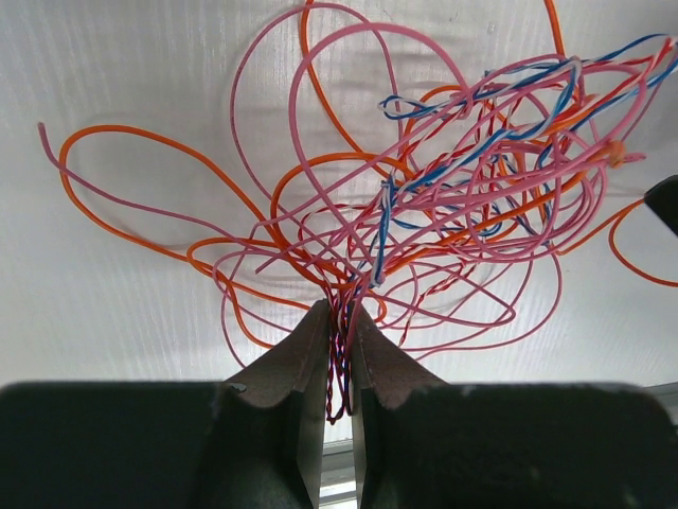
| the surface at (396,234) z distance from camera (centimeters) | 17.0 |
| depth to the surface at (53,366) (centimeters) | 17.8 |
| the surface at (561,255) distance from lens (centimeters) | 19.7 |
